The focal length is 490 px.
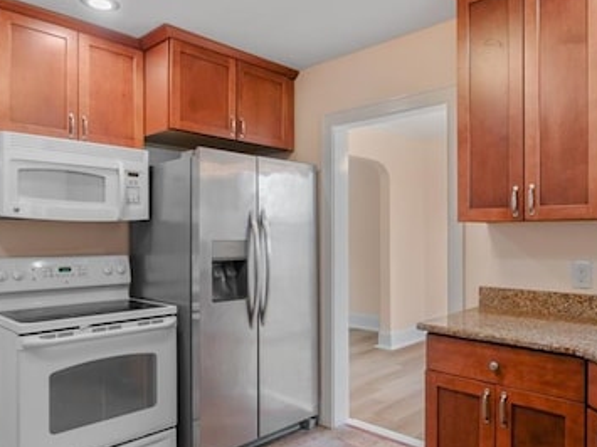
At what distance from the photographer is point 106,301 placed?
9.77ft

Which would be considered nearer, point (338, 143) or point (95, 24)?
point (95, 24)

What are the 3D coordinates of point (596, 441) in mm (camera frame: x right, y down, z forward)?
(946, 690, 1512)

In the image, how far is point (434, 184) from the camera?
6.18m

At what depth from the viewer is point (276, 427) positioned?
3004 mm

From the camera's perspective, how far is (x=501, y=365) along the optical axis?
5.79 feet

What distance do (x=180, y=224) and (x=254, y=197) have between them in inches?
17.7

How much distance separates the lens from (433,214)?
6.12 meters

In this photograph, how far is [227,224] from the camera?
278 centimetres

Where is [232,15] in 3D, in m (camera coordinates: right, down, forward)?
(-0.34, -1.11, 2.65)

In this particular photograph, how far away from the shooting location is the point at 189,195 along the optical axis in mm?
2700

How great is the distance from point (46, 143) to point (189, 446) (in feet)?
5.73

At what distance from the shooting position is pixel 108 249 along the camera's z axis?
3.09m

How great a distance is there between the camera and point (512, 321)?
2062mm

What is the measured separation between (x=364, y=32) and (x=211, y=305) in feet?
5.84

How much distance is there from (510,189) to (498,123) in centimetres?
29

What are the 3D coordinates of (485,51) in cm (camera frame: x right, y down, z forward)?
(83, -77, 215)

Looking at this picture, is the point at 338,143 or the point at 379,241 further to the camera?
the point at 379,241

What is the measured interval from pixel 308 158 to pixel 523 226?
1554mm

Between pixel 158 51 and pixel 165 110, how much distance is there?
0.36 m

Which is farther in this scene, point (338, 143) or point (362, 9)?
point (338, 143)

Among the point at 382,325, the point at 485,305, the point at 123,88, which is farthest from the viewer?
the point at 382,325

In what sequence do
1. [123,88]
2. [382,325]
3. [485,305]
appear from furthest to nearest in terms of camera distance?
[382,325], [123,88], [485,305]
